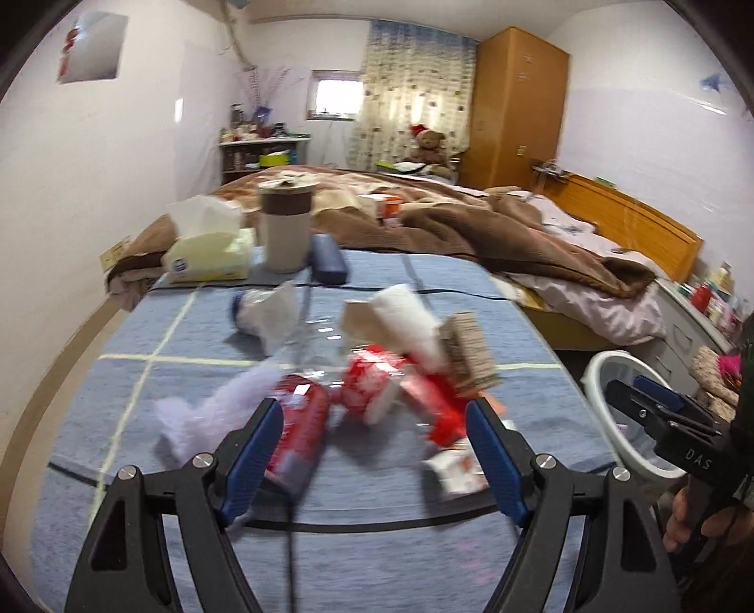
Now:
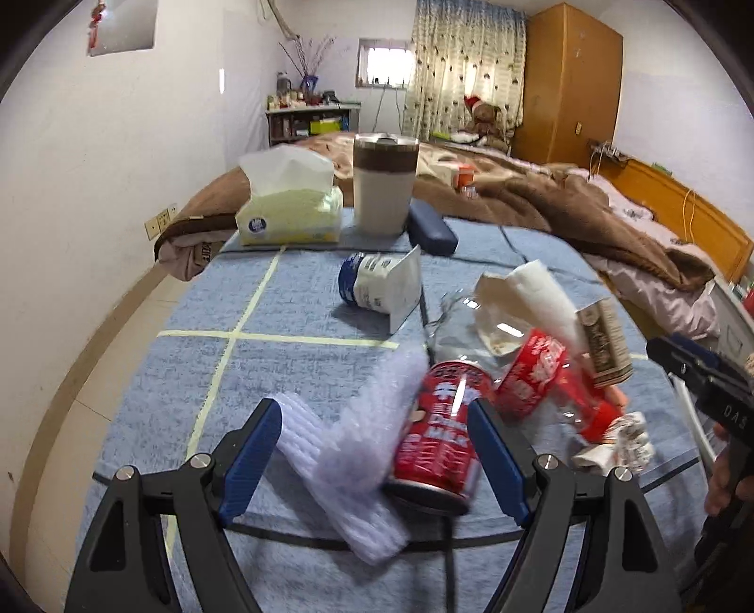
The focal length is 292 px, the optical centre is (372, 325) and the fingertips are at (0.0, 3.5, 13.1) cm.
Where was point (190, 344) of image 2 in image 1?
[120, 365]
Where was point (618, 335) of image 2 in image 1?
[478, 346]
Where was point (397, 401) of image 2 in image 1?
[239, 407]
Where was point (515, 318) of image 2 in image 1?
[377, 338]
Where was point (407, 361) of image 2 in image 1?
[258, 376]
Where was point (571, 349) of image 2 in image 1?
[428, 363]
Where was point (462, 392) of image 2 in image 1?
[294, 399]
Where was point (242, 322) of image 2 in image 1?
[159, 347]
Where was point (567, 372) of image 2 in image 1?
[419, 383]
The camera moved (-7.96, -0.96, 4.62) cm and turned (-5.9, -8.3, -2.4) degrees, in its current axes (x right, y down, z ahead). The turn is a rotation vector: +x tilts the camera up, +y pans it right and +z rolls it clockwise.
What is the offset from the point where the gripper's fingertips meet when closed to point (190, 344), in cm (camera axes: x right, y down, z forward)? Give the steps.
Same point in image 1: (120, 365)
Lens distortion: too large to triangulate
Depth ≈ 22.1 cm
Right of the camera ≈ -16.1 cm
Down from the camera ≈ 1.6 cm
Offset = (right, down, depth) − fingertips = (-16.1, 1.6, 22.1) − (0.0, 3.5, 13.1) = (-16.1, -1.9, 9.0) cm
Would the fingertips close on that exact spot? no
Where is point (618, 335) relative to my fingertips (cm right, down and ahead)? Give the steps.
Same point in image 1: (478, 346)
Lens distortion: too large to triangulate
Depth ≈ 17.5 cm
Right of the camera ≈ 20.2 cm
Down from the camera ≈ 0.8 cm
Offset = (right, down, depth) − fingertips = (20.2, 0.8, 17.5) − (0.0, 3.5, 13.1) = (20.2, -2.7, 4.4) cm
Would the fingertips close on that exact spot? no
